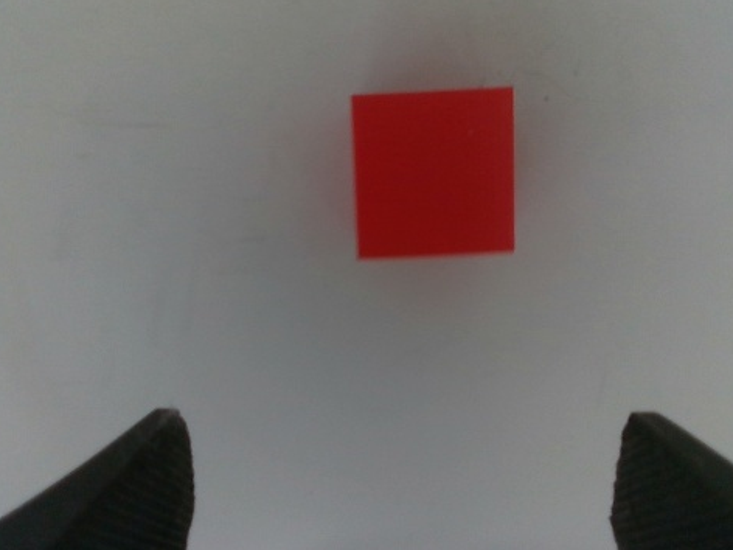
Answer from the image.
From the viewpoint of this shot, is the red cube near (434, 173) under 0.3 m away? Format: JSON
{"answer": true}
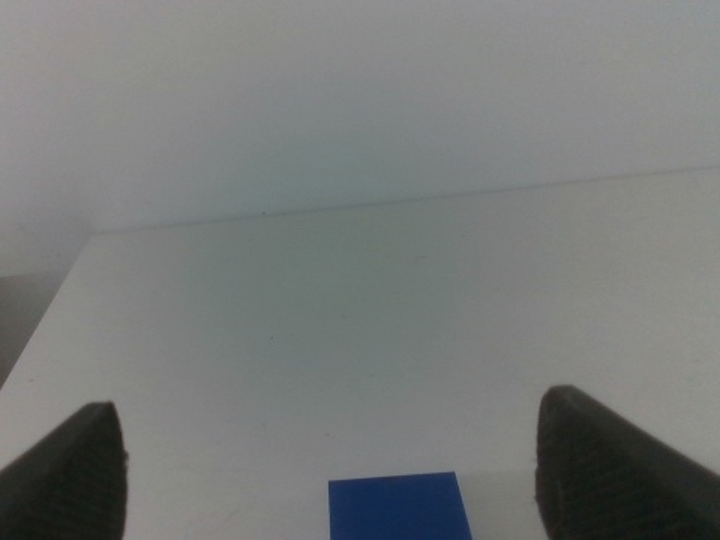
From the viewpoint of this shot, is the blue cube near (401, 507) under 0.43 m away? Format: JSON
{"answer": true}
